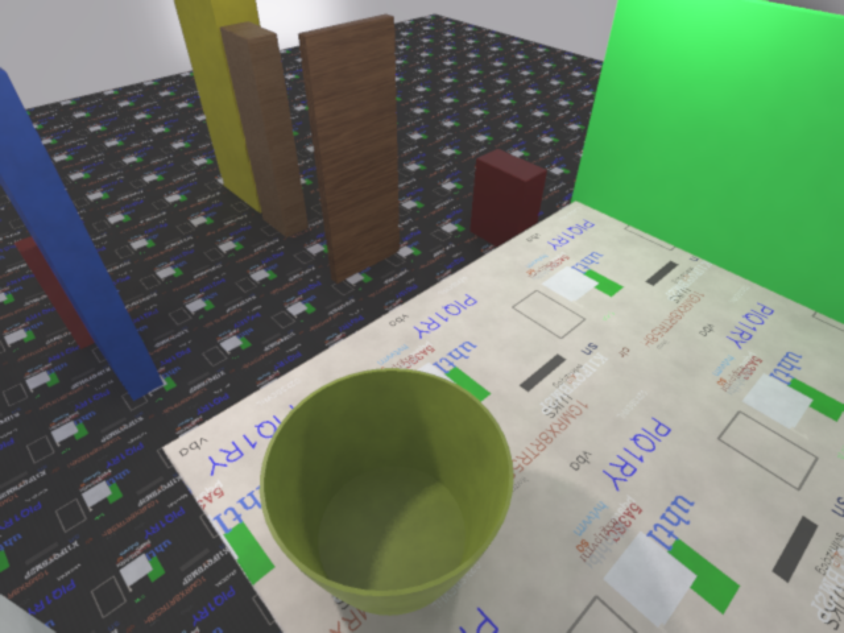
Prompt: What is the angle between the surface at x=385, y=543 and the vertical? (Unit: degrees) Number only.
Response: 90

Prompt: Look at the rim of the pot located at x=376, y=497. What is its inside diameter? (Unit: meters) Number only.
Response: 0.250

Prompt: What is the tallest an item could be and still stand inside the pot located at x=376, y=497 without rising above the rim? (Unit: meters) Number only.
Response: 0.158

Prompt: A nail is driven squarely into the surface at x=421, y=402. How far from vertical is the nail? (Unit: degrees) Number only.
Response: 78

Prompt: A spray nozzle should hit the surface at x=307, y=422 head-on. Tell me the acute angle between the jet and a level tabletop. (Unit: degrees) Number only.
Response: 10

